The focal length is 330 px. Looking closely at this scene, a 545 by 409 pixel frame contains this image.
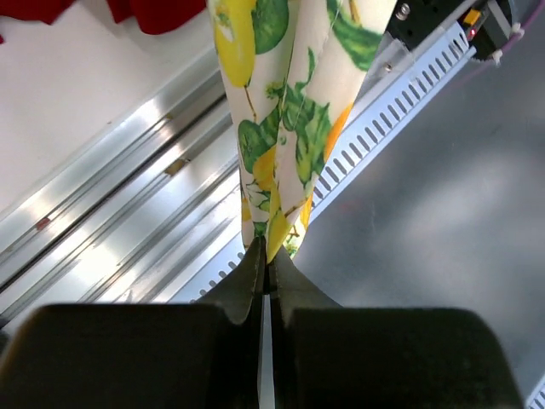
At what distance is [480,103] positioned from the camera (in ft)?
1.134

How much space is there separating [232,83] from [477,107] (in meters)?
0.337

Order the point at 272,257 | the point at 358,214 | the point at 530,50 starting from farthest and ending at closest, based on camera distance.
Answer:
1. the point at 530,50
2. the point at 358,214
3. the point at 272,257

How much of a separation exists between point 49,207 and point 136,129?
0.085m

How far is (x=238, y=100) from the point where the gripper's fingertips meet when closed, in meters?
0.069

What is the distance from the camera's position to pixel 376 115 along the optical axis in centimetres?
31.2

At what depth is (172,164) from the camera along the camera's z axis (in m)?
0.262

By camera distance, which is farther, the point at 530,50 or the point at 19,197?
the point at 530,50

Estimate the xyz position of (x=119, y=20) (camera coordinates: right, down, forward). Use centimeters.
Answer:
(-11.7, -14.2, 24.9)

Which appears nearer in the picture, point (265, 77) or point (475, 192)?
point (265, 77)

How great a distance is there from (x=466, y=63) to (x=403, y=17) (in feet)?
0.298

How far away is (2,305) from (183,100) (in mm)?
197

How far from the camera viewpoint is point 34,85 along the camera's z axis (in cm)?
23.6

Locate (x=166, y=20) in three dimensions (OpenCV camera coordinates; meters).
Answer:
(-0.083, -0.145, 0.255)

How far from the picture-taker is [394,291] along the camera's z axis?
318 millimetres

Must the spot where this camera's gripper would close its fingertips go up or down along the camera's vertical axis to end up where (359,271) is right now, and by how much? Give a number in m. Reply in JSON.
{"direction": "down", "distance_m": 0.040}

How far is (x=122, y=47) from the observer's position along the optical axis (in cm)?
25.1

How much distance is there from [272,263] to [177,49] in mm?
220

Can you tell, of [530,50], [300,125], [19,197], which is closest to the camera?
[300,125]

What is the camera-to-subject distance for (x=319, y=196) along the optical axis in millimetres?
297

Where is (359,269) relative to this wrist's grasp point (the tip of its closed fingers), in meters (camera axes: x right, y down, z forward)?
(0.082, 0.038, 0.159)

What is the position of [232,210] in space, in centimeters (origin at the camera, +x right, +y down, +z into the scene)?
(-3.4, 0.2, 27.5)

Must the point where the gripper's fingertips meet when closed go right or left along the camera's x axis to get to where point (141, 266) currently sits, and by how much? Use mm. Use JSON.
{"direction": "left", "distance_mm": 100}

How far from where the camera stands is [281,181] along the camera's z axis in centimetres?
10.6

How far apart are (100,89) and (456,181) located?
337 mm

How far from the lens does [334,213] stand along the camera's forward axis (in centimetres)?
30.1

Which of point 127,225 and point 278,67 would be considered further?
point 127,225
